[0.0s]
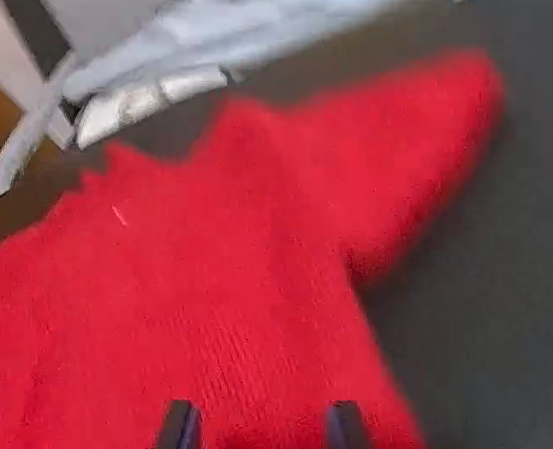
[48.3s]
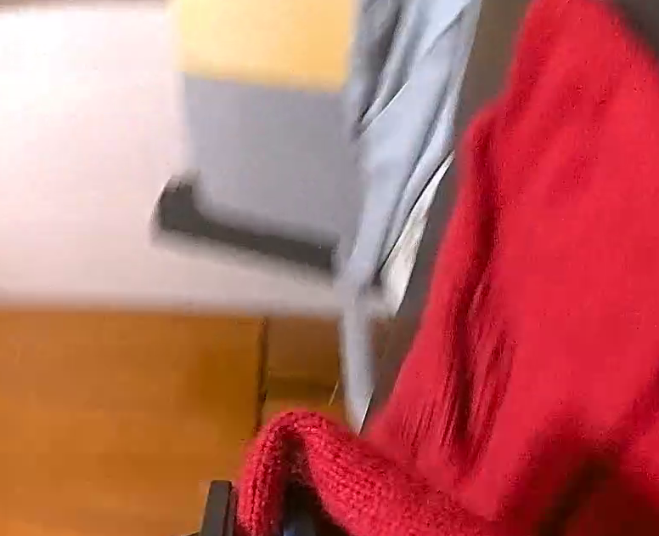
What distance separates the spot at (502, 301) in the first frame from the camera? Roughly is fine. roughly 222 mm
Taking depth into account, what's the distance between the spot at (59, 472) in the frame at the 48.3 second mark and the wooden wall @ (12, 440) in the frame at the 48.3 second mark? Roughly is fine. roughly 192 mm
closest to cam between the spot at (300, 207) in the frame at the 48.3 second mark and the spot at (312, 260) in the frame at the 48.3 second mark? the spot at (300, 207) in the frame at the 48.3 second mark
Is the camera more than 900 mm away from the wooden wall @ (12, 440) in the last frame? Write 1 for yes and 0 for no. 1
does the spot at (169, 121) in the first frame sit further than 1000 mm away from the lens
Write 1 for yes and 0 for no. 0
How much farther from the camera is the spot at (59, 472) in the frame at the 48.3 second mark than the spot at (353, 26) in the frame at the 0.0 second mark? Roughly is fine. 717 mm
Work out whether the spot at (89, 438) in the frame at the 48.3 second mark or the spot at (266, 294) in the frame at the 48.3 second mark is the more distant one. the spot at (266, 294) in the frame at the 48.3 second mark
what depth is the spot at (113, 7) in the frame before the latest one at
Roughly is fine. roughly 1020 mm
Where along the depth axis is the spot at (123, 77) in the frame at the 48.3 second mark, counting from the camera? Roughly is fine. roughly 1145 mm
